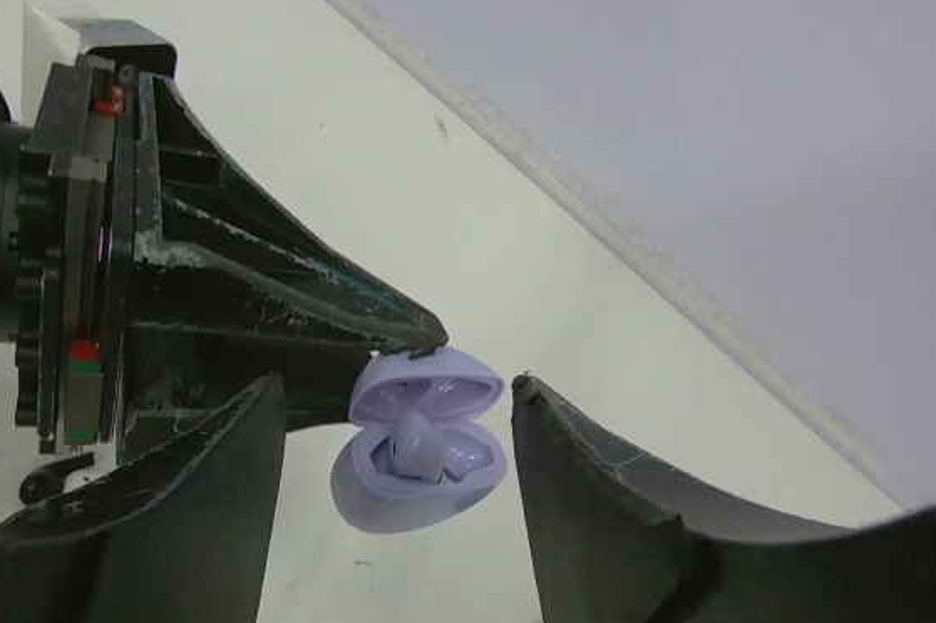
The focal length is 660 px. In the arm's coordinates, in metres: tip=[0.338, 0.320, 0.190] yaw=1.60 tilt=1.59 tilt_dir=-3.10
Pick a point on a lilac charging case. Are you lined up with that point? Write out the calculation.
Lilac charging case: pixel (442, 391)
Going straight down, the gripper lands at: (363, 425)
Error right in the picture ≈ 0.019 m
Error up in the picture ≈ 0.011 m
Picture right, in the arm's axes = (cos(yaw), sin(yaw)) = (cos(1.60), sin(1.60)) = (-0.029, 1.000)
Picture up, in the arm's axes = (-sin(yaw), cos(yaw)) = (-1.000, -0.029)
Move = error right * picture right + error up * picture up = 0.019 * (-0.029, 1.000) + 0.011 * (-1.000, -0.029) = (-0.012, 0.019) m
Goal = tip + move = (0.338, 0.320) + (-0.012, 0.019) = (0.326, 0.339) m
Length of the move = sqrt((-0.012)^2 + 0.019^2) = 0.022 m
Lined up (within 0.02 m)? 0.022 >= 0.02, so no
